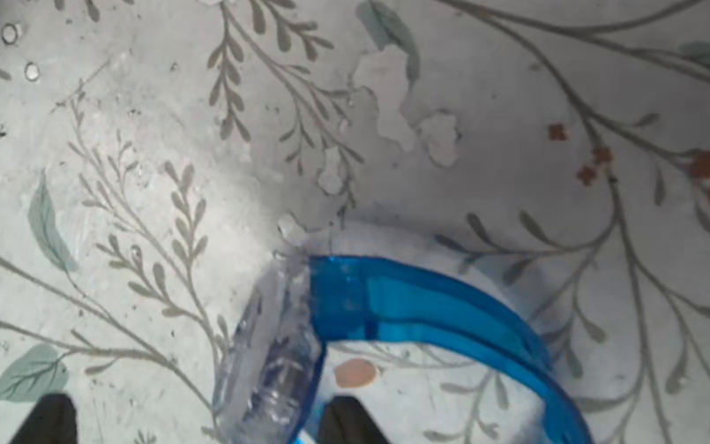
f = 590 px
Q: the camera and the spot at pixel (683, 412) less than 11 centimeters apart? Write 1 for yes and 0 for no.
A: 0
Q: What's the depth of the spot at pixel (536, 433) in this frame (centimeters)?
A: The spot at pixel (536, 433) sits about 16.5 centimeters away.
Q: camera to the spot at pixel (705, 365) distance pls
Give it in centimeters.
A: That's 15.9 centimeters.
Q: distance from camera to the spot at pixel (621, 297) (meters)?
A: Approximately 0.156 meters.
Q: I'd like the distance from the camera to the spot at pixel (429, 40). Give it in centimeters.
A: About 14.0 centimeters.
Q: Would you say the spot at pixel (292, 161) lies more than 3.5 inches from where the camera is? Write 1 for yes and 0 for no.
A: 1
